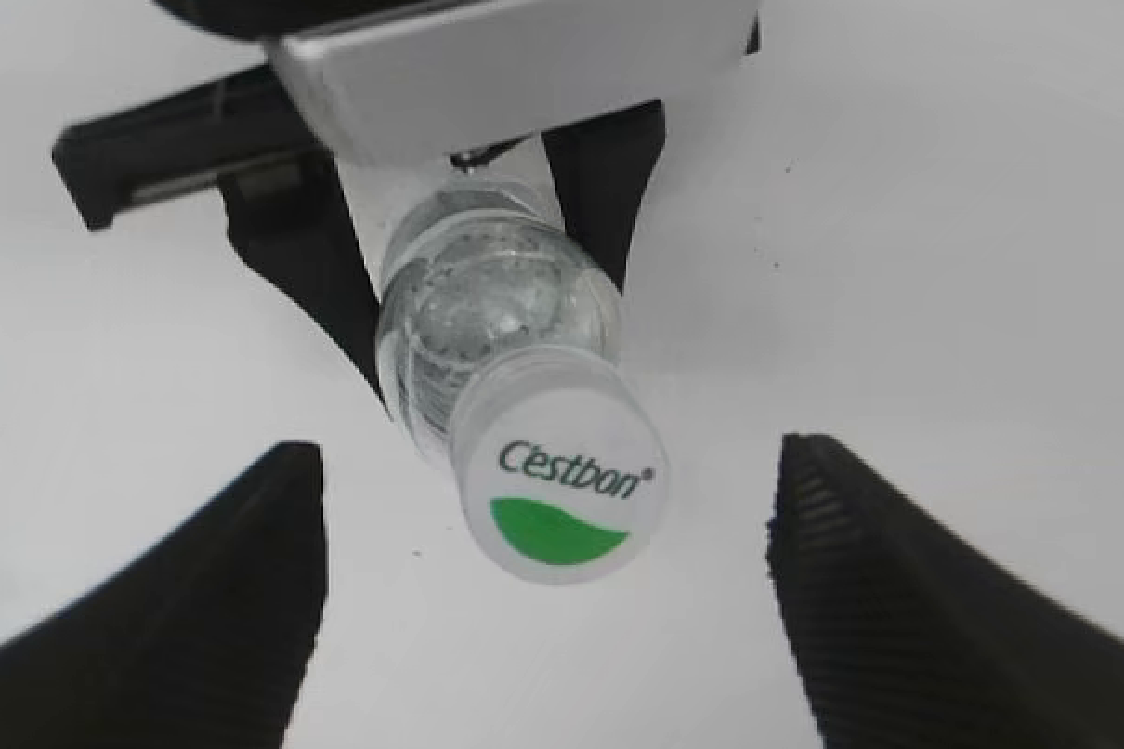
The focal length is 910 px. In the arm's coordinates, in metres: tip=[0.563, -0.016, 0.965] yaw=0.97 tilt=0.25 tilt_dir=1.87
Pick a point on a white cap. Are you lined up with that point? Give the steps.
White cap: at (558, 461)
Spot straight below the gripper: (543, 476)
Error right in the picture ≈ 0.002 m
Error up in the picture ≈ 0.002 m
Picture right, in the arm's axes = (cos(yaw), sin(yaw)) = (cos(0.97), sin(0.97)) = (0.565, 0.825)
Picture up, in the arm's axes = (-sin(yaw), cos(yaw)) = (-0.825, 0.565)
Move = error right × picture right + error up × picture up = 0.002 × (0.565, 0.825) + 0.002 × (-0.825, 0.565) = (-0.001, 0.003) m
New position = tip + move = (0.563, -0.016) + (-0.001, 0.003) = (0.562, -0.013) m
Length of the move = √((-0.001)² + 0.003²) = 0.003 m
Lined up (within 0.02 m)? 0.003 < 0.02, so yes
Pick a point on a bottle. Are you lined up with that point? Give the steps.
Bottle: at (547, 499)
Spot straight below the gripper: (543, 476)
Error right in the picture ≈ 0.000 m
Error up in the picture ≈ -0.004 m
Picture right, in the arm's axes = (cos(yaw), sin(yaw)) = (cos(0.97), sin(0.97)) = (0.565, 0.825)
Picture up, in the arm's axes = (-sin(yaw), cos(yaw)) = (-0.825, 0.565)
Move = error right × picture right + error up × picture up = 0.000 × (0.565, 0.825) + (-0.004) × (-0.825, 0.565) = (0.003, -0.002) m
New position = tip + move = (0.563, -0.016) + (0.003, -0.002) = (0.566, -0.018) m
Length of the move = √(0.003² + (-0.002)²) = 0.004 m
Lined up (within 0.02 m)? 0.004 < 0.02, so yes
